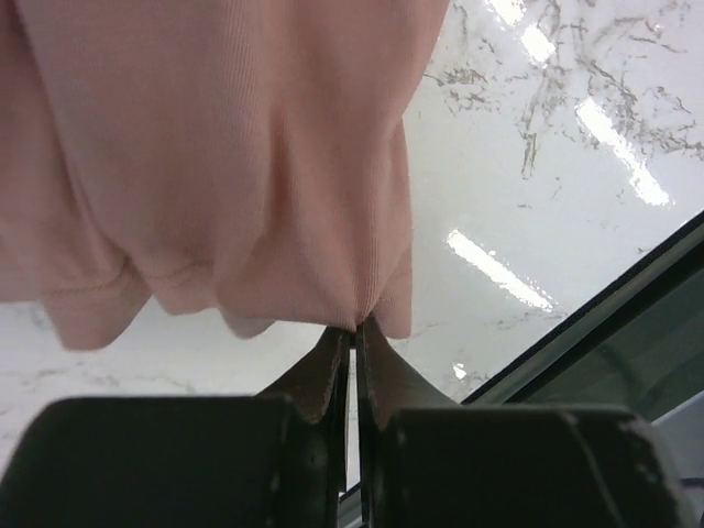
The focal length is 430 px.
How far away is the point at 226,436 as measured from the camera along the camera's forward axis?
32 millimetres

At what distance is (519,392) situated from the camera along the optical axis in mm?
263

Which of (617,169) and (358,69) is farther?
(617,169)

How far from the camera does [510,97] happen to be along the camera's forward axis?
15.2cm

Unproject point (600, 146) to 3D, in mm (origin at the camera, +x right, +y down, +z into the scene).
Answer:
(97, -48, 171)

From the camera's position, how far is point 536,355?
0.24 m

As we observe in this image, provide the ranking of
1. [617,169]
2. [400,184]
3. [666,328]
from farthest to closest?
1. [666,328]
2. [617,169]
3. [400,184]

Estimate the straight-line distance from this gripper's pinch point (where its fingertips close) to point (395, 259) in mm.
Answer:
26

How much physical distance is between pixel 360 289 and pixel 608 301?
165 millimetres

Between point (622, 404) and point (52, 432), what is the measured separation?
1.088 feet

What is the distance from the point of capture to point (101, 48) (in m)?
0.10

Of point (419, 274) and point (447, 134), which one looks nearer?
point (447, 134)

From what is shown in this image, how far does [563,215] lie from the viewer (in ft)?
0.62

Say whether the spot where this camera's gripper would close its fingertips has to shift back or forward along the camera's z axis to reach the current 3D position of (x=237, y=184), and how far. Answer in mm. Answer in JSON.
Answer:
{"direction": "back", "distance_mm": 29}

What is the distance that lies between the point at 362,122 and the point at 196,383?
0.494 feet

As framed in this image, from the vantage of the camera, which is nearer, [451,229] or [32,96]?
[32,96]

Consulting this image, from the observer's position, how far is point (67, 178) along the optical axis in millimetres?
116

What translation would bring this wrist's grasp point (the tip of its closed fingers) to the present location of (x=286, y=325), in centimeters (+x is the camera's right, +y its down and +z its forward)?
(-3.1, 0.8, 4.7)

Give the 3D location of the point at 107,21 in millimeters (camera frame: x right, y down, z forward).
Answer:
(-57, -56, 97)

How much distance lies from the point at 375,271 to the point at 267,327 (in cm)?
7.9

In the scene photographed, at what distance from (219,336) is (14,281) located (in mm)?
77

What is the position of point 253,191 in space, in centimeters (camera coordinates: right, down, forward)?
(-2.9, -2.1, 12.1)

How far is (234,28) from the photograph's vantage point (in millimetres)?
101

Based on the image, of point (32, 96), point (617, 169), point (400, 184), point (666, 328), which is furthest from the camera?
point (666, 328)

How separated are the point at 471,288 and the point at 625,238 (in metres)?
0.08

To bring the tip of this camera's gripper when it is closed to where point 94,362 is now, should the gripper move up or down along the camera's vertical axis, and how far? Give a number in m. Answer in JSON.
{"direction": "down", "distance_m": 0.024}

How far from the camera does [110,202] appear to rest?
0.12 meters
